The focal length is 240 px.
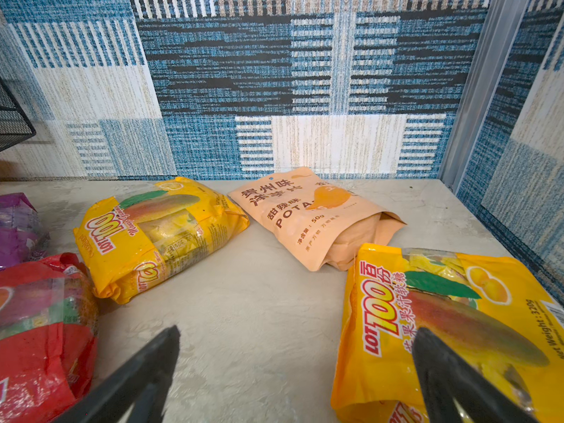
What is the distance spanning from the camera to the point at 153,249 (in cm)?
25.4

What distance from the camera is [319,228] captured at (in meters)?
0.25

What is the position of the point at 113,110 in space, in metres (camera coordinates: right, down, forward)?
(-0.322, -0.182, 0.475)

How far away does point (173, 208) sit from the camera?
29.6 cm

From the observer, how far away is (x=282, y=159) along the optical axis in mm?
495

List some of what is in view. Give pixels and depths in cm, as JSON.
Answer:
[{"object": "pale orange packet", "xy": [312, 216], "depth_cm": 27.2}, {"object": "red packet", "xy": [23, 341], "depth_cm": 17.3}]

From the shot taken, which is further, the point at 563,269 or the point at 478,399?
the point at 563,269

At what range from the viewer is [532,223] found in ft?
0.99

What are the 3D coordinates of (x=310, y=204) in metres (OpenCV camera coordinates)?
(0.037, -0.009, 0.306)

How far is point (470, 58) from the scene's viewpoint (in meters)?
0.37

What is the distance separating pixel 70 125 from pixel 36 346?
0.48m

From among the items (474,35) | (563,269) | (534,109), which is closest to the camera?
(563,269)

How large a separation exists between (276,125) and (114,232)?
1.031 feet

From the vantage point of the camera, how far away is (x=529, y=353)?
0.479 ft

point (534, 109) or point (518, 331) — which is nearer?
point (518, 331)

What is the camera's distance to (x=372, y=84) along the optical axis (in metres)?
0.41

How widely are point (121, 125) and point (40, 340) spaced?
0.42 m

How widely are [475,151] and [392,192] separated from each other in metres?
0.17
